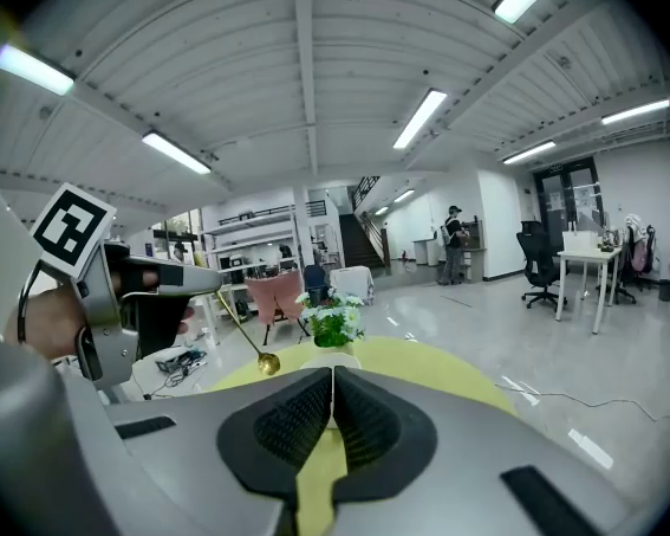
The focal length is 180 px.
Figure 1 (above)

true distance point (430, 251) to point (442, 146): 8.8 ft.
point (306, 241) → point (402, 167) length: 9.7 ft.
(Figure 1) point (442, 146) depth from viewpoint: 10.4 ft.
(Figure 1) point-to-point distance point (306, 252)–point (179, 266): 12.8 ft.
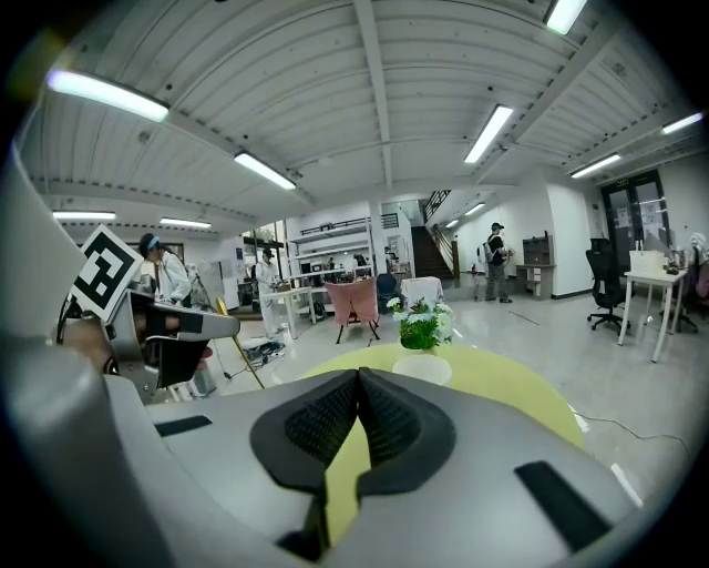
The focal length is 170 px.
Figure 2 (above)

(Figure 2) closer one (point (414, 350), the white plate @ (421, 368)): The white plate @ (421, 368).
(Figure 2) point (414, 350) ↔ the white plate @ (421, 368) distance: 0.3 ft.
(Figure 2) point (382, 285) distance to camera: 12.2 ft.
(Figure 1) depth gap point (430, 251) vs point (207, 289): 14.8 ft.
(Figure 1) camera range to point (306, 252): 13.1 ft.
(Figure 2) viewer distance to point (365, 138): 6.9 ft.
